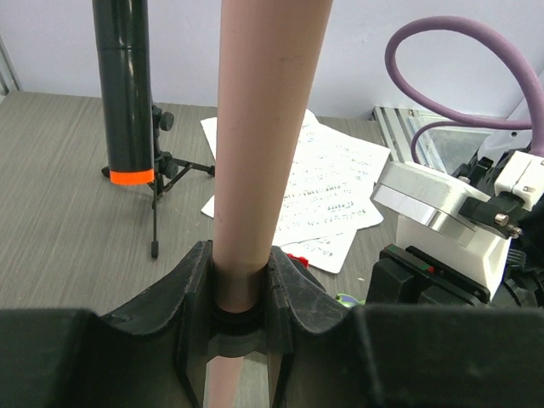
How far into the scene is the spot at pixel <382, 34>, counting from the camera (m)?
0.650

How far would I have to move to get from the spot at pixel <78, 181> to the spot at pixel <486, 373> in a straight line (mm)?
593

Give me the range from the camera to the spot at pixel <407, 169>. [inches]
7.4

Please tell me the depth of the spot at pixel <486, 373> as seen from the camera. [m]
0.032

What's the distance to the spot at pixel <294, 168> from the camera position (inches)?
24.1

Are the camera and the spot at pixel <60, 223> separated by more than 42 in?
no

